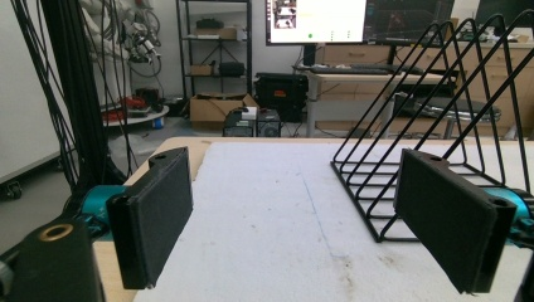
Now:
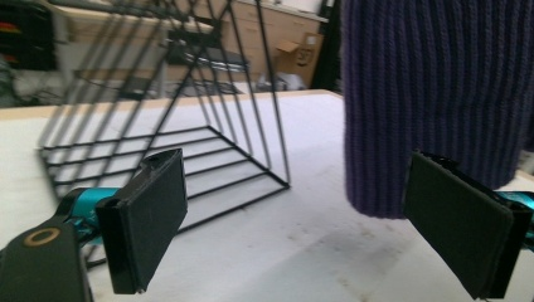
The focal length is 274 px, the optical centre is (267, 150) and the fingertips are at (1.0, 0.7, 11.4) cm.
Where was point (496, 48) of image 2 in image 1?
out of view
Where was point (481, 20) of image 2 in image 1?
out of view
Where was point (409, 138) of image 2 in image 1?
out of view
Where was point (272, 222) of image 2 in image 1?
out of view
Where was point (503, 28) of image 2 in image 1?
out of view
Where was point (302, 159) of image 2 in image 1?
out of view
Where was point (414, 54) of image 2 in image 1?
out of view
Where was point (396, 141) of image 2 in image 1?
out of view
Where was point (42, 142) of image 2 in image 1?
[334, 158]
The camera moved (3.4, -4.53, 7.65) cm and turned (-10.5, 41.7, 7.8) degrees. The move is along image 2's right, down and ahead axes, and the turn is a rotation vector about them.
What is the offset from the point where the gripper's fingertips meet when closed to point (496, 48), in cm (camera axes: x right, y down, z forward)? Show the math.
In image 1: out of view, so can't triangulate
Depth ≈ 15.9 cm
Right of the camera ≈ 13.5 cm
Down from the camera ≈ -6.0 cm
Offset = (right, down, depth) − fingertips = (13.5, -6.0, 15.9) − (1.0, 0.7, 11.4) = (12.5, -6.7, 4.5) cm
Between the fingers? no
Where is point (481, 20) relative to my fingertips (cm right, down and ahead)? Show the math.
In image 1: out of view, so can't triangulate
Depth ≈ 15.4 cm
Right of the camera ≈ 12.2 cm
Down from the camera ≈ -7.4 cm
Offset = (right, down, depth) − fingertips = (12.2, -7.4, 15.4) − (1.0, 0.7, 11.4) = (11.2, -8.1, 4.0) cm
Between the fingers? no
